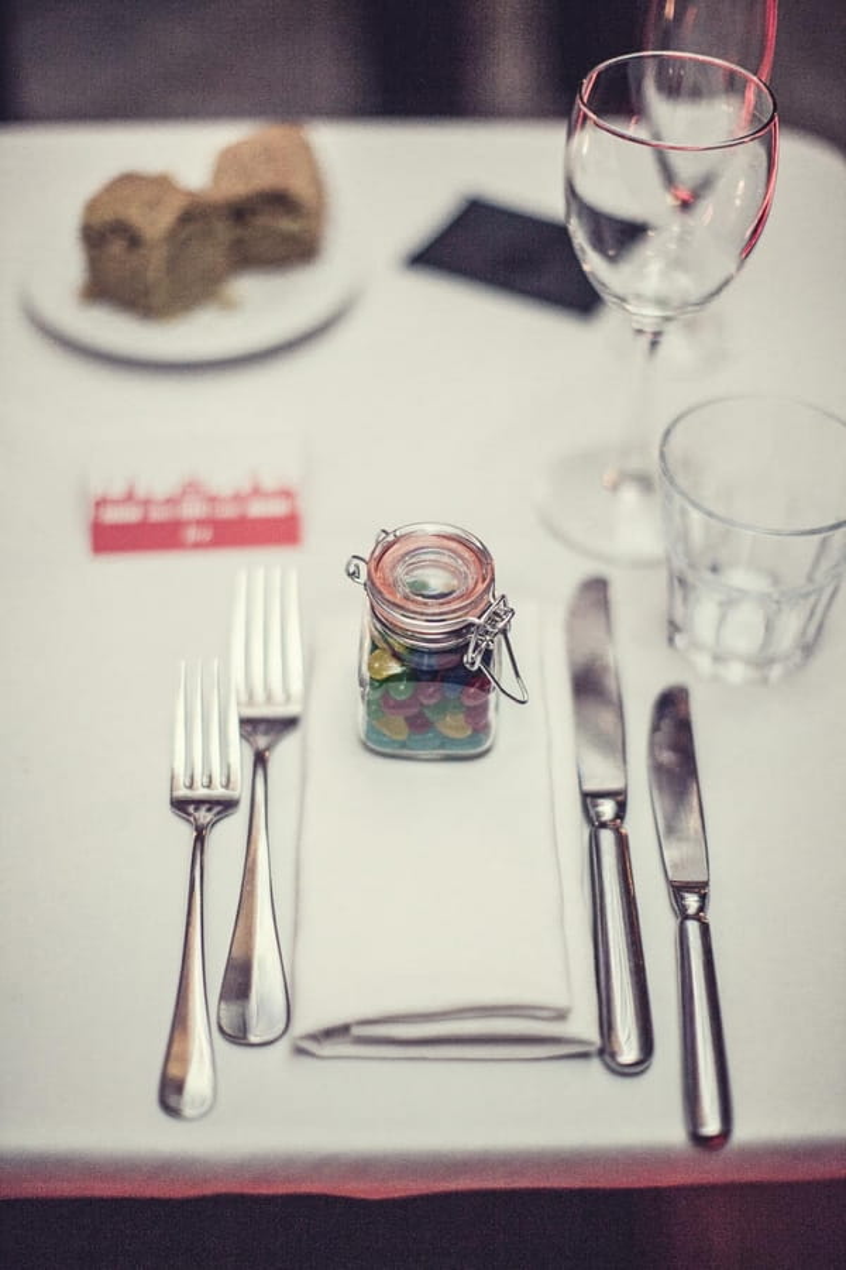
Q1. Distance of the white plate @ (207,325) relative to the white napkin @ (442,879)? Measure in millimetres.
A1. about 346mm

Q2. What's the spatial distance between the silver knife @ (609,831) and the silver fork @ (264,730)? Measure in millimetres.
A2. about 131mm

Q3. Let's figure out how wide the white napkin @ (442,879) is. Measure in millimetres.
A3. about 92mm

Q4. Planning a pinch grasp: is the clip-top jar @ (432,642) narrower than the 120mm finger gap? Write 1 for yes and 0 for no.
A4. 1

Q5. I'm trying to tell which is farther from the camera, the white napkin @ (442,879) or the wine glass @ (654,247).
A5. the wine glass

